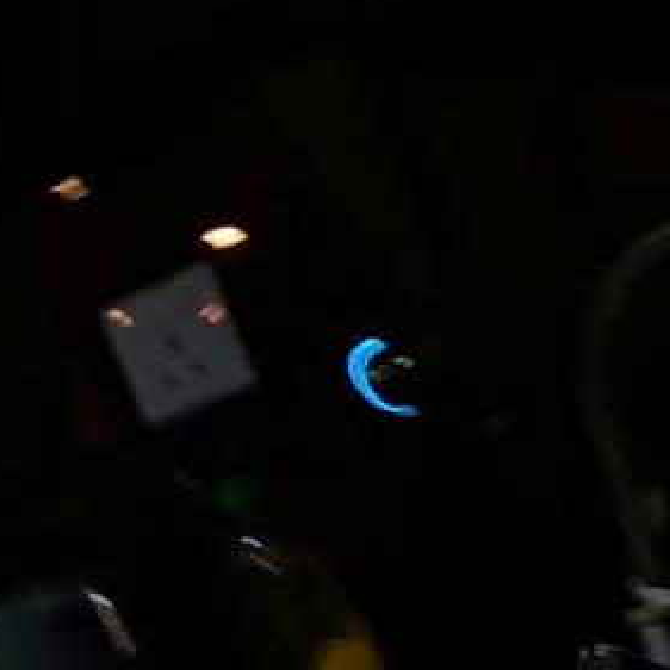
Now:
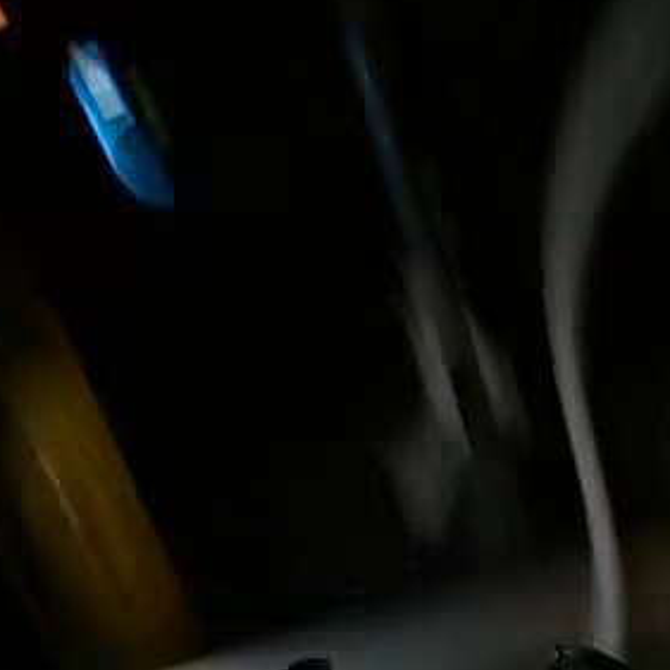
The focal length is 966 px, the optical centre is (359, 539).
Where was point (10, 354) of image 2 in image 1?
[325, 624]
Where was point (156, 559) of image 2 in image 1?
out of view
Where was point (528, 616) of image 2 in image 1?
out of view
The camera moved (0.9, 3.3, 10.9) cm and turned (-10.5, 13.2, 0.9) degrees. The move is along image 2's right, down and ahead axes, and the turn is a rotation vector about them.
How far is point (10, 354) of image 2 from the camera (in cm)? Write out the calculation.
Match in image 1: (325, 624)
Lens distortion: small
Corrected for the turn = (325, 624) rotated by (10.5, -13.2, -0.9) degrees = (96, 448)
Disparity in y = 448 − 354 = 94 px
Pixels from centre = 448 − 539 = -91 px
Depth = (focal length × move down − pixels from centre × move ahead) / disparity = (966 × 3.3 − (-91) × 10.9) / 94 = (3187.8 − (-991.9)) / 94 = 4179.7 / 94 = 44.5 cm
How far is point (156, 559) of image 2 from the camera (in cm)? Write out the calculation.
Match in image 1: out of view, so can't triangulate
Depth ≈ 47.7 cm
